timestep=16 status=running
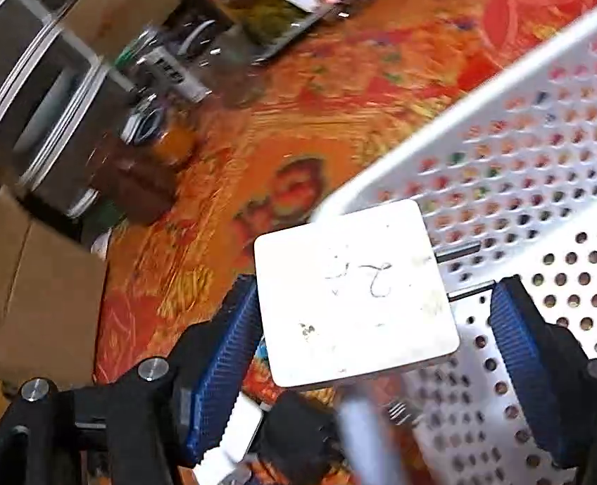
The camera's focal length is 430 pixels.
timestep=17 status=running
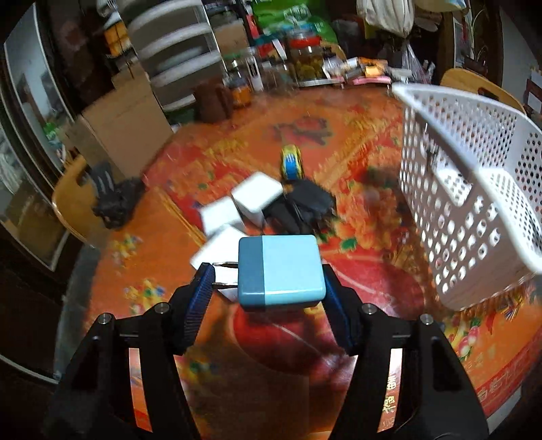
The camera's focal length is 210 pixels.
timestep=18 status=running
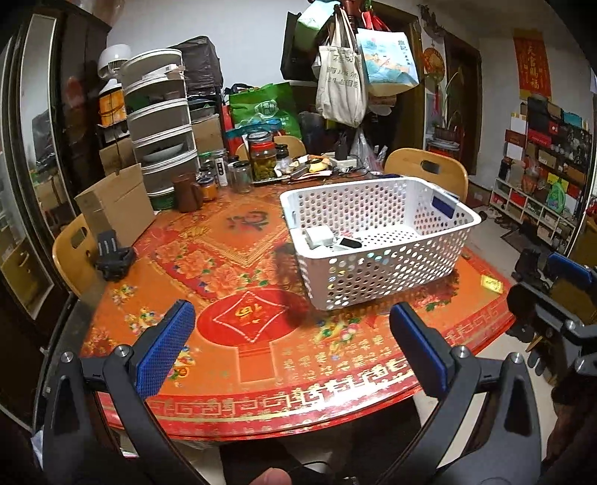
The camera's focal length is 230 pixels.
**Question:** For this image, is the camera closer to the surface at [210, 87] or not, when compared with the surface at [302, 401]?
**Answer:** no

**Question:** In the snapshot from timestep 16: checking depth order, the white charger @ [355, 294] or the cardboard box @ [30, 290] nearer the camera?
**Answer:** Looking at the white charger @ [355, 294] and the cardboard box @ [30, 290], the camera sits closer to the white charger.

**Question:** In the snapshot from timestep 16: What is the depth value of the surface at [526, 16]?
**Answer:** Looking through the camera, the surface at [526, 16] is about 344 mm away.

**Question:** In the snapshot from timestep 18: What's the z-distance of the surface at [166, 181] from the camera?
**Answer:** The depth at the surface at [166, 181] is 758 mm.

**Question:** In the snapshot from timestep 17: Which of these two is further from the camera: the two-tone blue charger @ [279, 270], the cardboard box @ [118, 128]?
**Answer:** Out of the two-tone blue charger @ [279, 270] and the cardboard box @ [118, 128], the one further from the camera is the cardboard box.

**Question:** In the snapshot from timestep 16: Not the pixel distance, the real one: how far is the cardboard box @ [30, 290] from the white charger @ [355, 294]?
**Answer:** Measured point to point, the cardboard box @ [30, 290] and the white charger @ [355, 294] are 577 mm apart.

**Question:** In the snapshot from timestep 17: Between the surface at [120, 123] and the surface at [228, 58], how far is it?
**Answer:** Measured in 3D, the distance from the surface at [228, 58] to the surface at [120, 123] is 436 mm.

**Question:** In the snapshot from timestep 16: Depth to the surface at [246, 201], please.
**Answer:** The depth of the surface at [246, 201] is 519 mm.

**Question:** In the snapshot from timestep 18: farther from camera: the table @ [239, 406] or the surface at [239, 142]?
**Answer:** Comparing how far the table @ [239, 406] and the surface at [239, 142] are from the camera, the farther is the surface at [239, 142].

